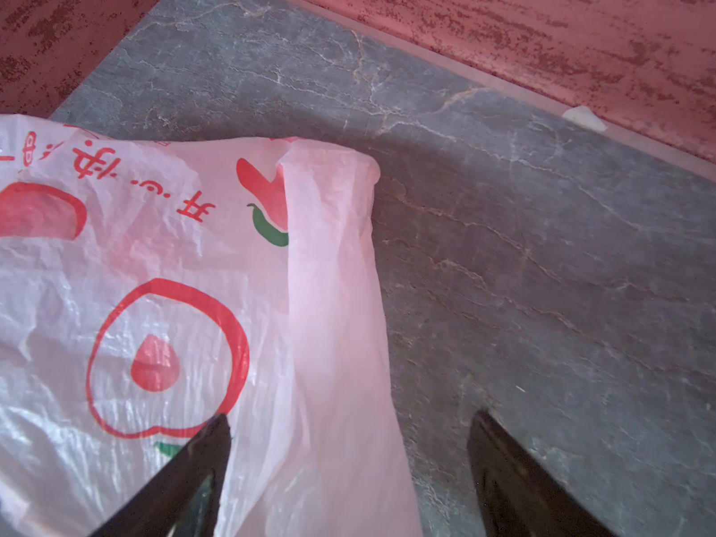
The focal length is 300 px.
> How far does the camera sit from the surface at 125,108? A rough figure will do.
349 mm
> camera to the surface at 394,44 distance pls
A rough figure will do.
323 mm
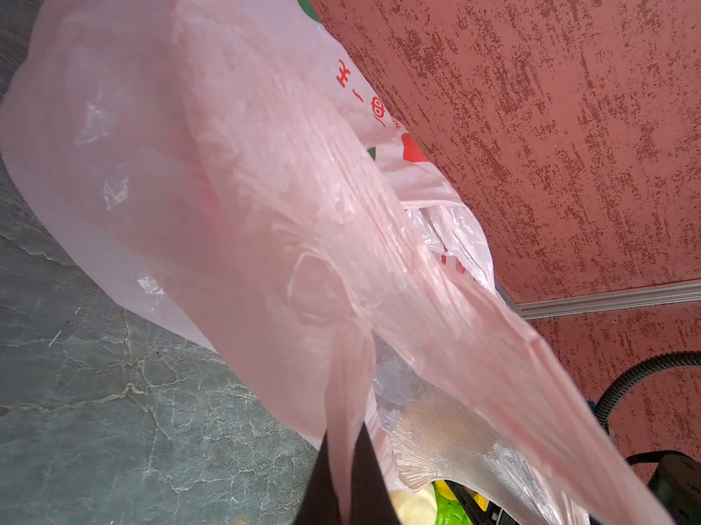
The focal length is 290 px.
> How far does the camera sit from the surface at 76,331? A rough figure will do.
187 mm
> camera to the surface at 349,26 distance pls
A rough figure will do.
430 mm
